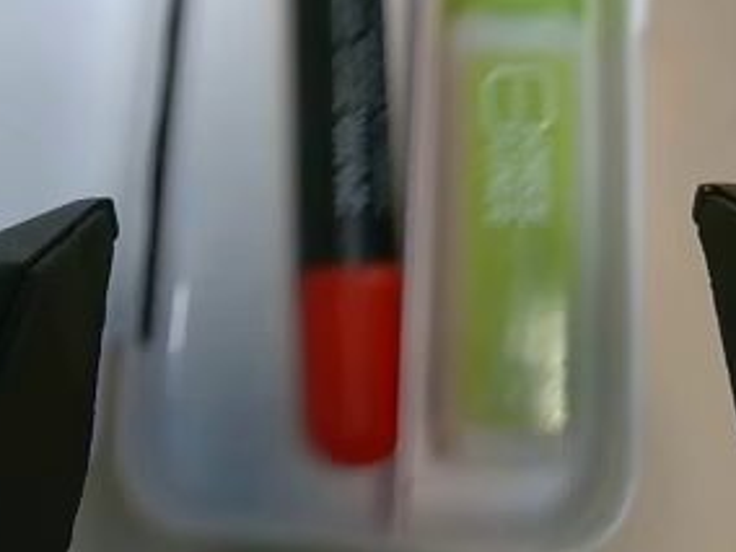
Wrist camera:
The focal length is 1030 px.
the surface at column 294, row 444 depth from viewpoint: 180 millimetres.
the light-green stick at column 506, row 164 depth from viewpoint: 177 millimetres.
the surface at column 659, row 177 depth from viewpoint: 187 millimetres.
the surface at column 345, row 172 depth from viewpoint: 176 millimetres.
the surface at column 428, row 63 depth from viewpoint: 188 millimetres.
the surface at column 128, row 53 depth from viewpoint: 184 millimetres.
